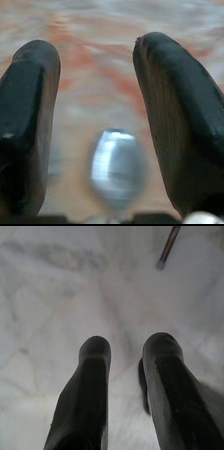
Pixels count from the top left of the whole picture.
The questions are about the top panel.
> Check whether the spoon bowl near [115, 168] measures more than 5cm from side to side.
no
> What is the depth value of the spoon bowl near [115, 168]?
18.6cm
